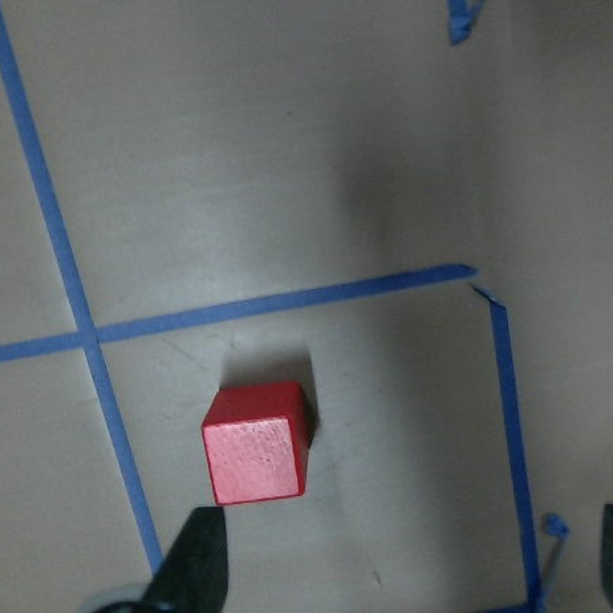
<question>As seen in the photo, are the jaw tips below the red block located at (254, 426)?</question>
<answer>Yes.</answer>
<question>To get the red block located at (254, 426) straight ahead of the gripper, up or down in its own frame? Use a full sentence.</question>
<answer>In the gripper's own frame, the vertical direction toward the red block located at (254, 426) is down.</answer>
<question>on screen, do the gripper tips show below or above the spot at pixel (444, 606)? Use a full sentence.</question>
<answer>The gripper tips appear above the spot at pixel (444, 606) in the frame.</answer>
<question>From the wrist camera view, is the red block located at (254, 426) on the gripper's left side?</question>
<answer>Yes.</answer>
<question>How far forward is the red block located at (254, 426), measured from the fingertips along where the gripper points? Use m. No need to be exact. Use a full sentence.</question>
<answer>The remaining forward travel before the fingers are even with the red block located at (254, 426) is 0.16 m.</answer>
